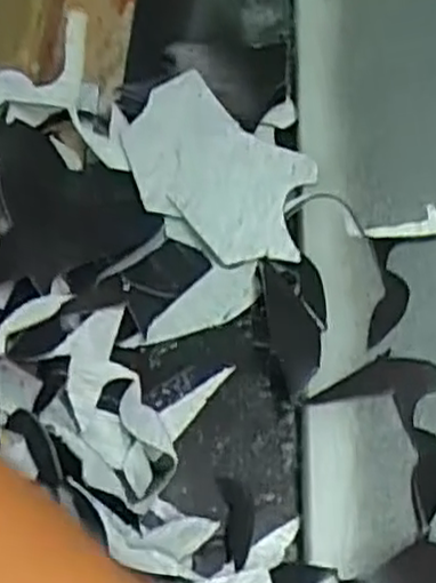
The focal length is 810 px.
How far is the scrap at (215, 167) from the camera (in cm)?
56.5
